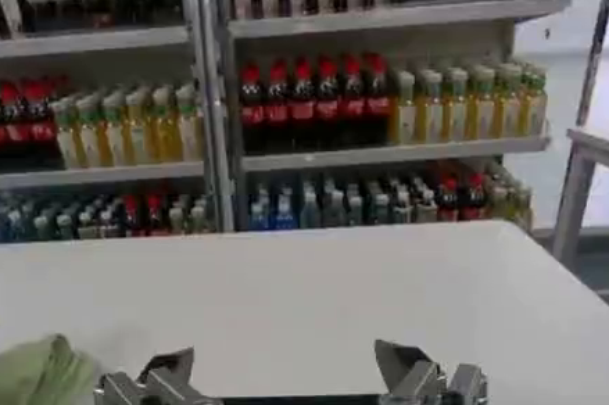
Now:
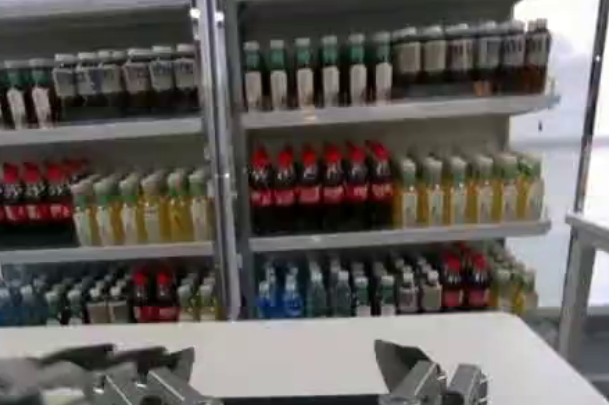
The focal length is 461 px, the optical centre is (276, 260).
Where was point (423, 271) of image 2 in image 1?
[418, 190]
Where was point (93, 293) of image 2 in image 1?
[83, 217]
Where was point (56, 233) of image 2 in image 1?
[39, 155]
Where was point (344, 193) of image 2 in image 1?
[339, 108]
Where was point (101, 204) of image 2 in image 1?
[85, 123]
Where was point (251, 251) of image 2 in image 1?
[244, 171]
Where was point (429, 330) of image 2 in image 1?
[424, 242]
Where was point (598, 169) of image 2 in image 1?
[605, 80]
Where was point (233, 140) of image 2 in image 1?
[222, 51]
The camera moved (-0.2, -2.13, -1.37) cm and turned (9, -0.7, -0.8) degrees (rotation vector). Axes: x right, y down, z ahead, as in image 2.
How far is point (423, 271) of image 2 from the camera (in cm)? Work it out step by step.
Same point in image 1: (418, 190)
Lens distortion: small
With the camera's turn undone = (418, 190) rotated by (-9, 0.7, 0.8) degrees = (423, 265)
Shift in y = 265 − 271 = -6 px, too small to triangulate
Depth by eye ≈ 144.7 cm
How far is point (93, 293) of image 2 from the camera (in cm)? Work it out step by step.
Same point in image 1: (83, 217)
Lens distortion: small
With the camera's turn undone = (83, 217) rotated by (-9, 0.7, 0.8) degrees = (90, 287)
Shift in y = 287 − 293 = -6 px, too small to triangulate
Depth by eye ≈ 145.9 cm
